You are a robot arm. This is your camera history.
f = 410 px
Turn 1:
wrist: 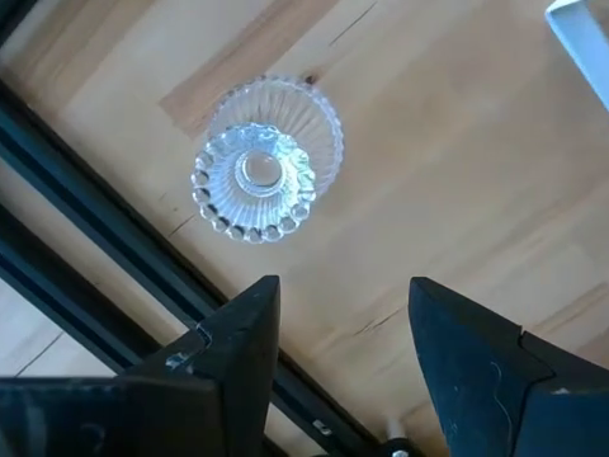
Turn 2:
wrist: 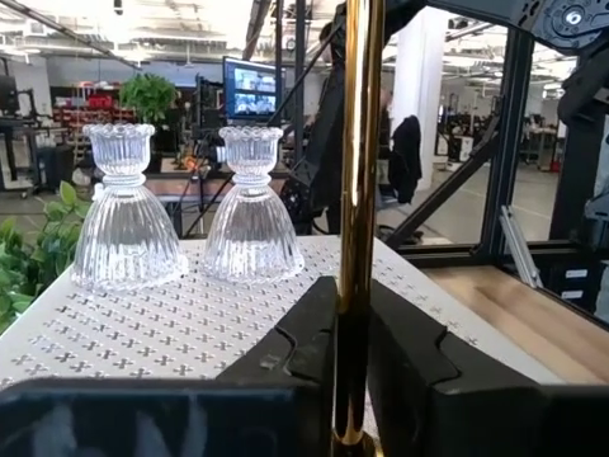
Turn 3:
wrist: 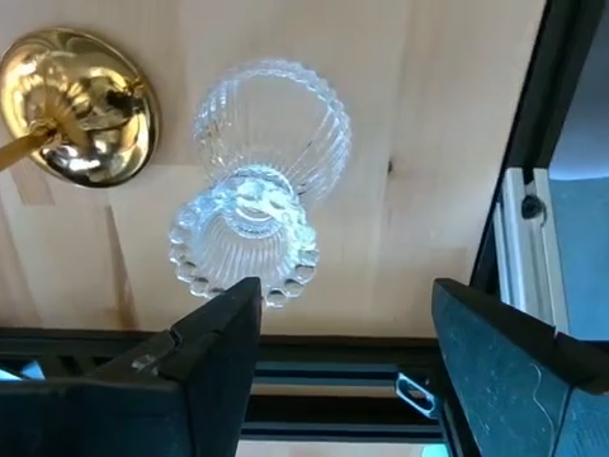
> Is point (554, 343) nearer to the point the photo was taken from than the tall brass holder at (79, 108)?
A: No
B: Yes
B
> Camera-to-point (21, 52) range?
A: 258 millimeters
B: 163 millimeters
B
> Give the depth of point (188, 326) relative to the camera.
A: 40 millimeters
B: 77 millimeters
B
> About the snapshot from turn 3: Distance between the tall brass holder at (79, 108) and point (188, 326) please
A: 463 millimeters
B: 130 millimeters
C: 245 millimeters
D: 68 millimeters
B
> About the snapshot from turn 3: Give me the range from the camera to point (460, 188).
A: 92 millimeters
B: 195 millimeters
B
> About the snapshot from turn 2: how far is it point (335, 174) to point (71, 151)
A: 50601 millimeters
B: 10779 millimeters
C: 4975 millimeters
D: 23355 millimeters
C
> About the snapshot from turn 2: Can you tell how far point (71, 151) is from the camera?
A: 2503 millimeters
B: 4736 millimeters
B
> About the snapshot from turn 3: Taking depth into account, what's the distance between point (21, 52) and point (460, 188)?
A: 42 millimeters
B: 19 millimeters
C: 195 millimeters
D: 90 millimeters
C
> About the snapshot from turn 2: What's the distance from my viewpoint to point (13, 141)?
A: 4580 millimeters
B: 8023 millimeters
A
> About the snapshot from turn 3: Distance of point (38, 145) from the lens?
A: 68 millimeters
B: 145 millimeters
B
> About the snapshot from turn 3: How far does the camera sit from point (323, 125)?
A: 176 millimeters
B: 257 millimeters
A
